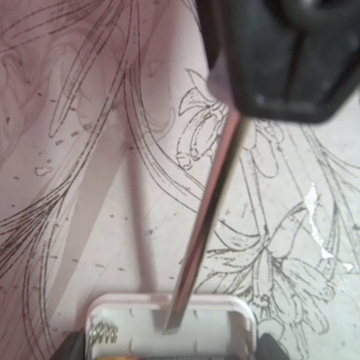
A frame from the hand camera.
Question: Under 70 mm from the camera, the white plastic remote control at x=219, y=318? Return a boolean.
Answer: false

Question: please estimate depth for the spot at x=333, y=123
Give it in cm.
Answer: ~10.8 cm

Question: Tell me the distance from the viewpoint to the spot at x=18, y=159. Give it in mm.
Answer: ~109 mm

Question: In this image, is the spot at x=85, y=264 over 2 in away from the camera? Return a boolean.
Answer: true

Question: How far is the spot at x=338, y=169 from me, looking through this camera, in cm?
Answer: ~10.6 cm

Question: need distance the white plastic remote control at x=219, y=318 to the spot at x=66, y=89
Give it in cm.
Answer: ~9.5 cm

